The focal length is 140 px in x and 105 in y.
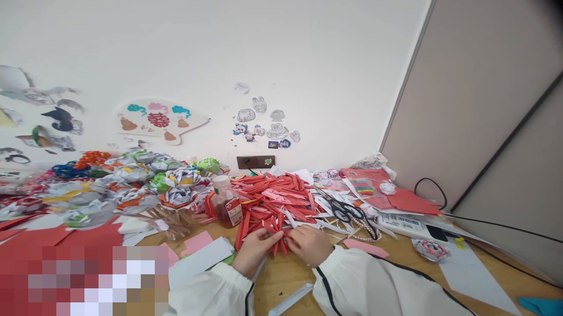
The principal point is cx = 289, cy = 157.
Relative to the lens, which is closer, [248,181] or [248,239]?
[248,239]

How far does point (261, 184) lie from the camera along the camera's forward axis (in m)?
0.545

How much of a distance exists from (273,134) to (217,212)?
16.12 inches

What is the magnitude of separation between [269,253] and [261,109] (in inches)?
23.15

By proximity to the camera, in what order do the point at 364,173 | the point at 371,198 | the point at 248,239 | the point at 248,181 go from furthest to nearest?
the point at 364,173 → the point at 248,181 → the point at 371,198 → the point at 248,239

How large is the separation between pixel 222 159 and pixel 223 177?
30.7 centimetres

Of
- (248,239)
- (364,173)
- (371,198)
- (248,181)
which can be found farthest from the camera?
(364,173)

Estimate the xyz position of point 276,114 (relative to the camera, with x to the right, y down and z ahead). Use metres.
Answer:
(-0.053, -0.229, 0.557)

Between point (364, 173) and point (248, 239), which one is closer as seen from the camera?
point (248, 239)

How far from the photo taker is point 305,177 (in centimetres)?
60.3

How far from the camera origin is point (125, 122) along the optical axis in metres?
0.497

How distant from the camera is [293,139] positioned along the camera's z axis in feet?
2.014

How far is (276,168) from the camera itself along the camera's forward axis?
0.648 meters

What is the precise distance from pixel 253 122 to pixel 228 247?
1.722ft

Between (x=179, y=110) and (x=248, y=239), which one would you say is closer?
(x=248, y=239)

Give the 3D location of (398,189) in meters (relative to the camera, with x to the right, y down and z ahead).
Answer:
(0.440, 0.172, 0.565)

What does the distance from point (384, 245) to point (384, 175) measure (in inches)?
16.18

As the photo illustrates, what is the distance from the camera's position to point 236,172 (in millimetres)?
667

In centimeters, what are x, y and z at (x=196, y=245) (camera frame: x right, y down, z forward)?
(-23.2, 29.2, 34.9)

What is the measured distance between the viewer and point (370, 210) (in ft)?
1.397

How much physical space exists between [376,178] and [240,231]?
1.955ft

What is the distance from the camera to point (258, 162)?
25.37 inches

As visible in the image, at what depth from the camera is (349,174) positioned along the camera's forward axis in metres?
0.624
